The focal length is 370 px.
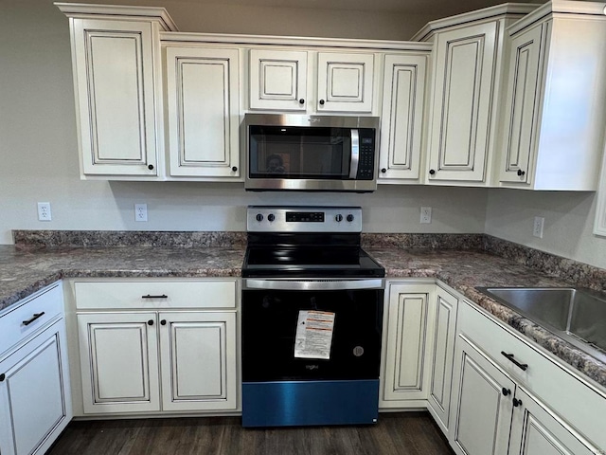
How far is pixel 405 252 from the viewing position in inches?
90.9

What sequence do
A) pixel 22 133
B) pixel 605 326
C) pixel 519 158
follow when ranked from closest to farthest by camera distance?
pixel 605 326
pixel 519 158
pixel 22 133

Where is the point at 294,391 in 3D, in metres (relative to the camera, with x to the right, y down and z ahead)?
(-0.04, 0.85, 1.90)

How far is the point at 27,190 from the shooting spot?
2.24 m

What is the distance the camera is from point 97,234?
2.29 metres

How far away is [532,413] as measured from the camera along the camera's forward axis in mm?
1205

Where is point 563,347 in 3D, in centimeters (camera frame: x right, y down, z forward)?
(76, 35, 107)

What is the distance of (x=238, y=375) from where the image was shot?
1.92 m

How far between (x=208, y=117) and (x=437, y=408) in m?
1.96

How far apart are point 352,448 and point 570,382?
1149 mm

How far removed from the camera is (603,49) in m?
1.54

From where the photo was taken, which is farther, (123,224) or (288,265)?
(123,224)

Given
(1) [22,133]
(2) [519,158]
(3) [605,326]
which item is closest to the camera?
(3) [605,326]

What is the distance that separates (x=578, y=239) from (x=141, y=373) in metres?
2.24

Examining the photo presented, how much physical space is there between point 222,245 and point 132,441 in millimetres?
1146

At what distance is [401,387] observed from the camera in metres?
2.01

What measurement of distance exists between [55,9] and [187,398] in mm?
2322

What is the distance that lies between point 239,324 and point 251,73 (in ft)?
4.36

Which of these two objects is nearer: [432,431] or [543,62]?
[543,62]

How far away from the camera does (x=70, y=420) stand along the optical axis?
191 cm

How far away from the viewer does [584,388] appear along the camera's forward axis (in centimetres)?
100

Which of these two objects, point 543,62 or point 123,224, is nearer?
point 543,62

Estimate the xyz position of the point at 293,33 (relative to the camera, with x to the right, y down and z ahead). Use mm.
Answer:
(-62, -1198, 2264)
